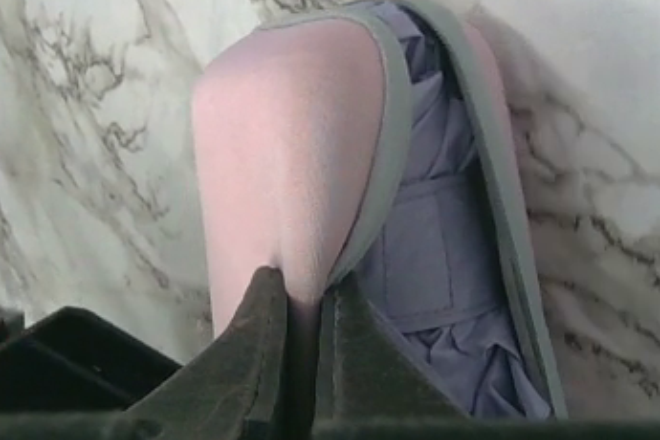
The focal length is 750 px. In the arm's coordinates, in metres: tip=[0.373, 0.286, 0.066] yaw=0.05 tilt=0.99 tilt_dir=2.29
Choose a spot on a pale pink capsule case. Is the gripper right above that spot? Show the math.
Pale pink capsule case: pixel (287, 163)
Spot straight below the gripper: (469, 238)
Offset right in the image ≈ 0.008 m (measured parallel to the ground, though from here the point appears left of the landing spot)
Offset up in the image ≈ 0.026 m
Image right, in the arm's axes = (cos(yaw), sin(yaw)) = (cos(0.05), sin(0.05)) = (0.999, 0.050)
Image up, in the arm's axes = (-sin(yaw), cos(yaw)) = (-0.050, 0.999)
Move = offset right × image right + offset up × image up = 0.008 × (0.999, 0.050) + 0.026 × (-0.050, 0.999) = (0.007, 0.026) m
Target = tip + move = (0.373, 0.286) + (0.007, 0.026) = (0.380, 0.312) m
Length of the move = √(0.007² + 0.026²) = 0.027 m
Lined up (within 0.02 m)? 0.027 ≥ 0.02, so no
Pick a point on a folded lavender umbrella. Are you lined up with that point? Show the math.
Folded lavender umbrella: pixel (448, 242)
Spot straight below the gripper: (469, 238)
Offset right in the image ≈ 0.015 m (measured parallel to the ground, though from here the point appears left of the landing spot)
Offset up in the image ≈ 0.006 m
Image right, in the arm's axes = (cos(yaw), sin(yaw)) = (cos(0.05), sin(0.05)) = (0.999, 0.050)
Image up, in the arm's axes = (-sin(yaw), cos(yaw)) = (-0.050, 0.999)
Move = offset right × image right + offset up × image up = 0.015 × (0.999, 0.050) + 0.006 × (-0.050, 0.999) = (0.015, 0.007) m
Target = tip + move = (0.373, 0.286) + (0.015, 0.007) = (0.388, 0.293) m
Length of the move = √(0.015² + 0.007²) = 0.017 m
Lined up (within 0.02 m)? 0.017 < 0.02, so yes
